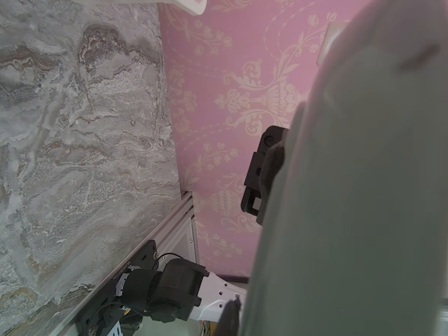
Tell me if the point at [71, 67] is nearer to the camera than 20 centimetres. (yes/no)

No

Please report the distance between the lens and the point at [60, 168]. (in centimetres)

37 centimetres

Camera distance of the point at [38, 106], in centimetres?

34 centimetres

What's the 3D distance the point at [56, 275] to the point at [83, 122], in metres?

0.20 metres

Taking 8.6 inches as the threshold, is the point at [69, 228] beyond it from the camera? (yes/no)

Yes

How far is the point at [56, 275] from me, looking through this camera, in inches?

15 inches

